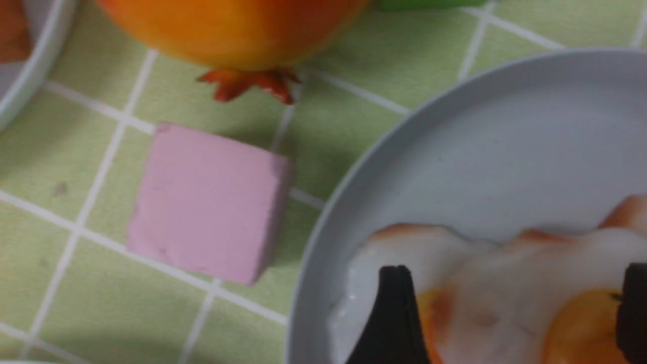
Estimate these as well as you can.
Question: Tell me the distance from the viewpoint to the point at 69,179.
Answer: approximately 0.166 metres

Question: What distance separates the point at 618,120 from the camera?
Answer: approximately 0.153 metres

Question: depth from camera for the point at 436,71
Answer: approximately 0.161 metres

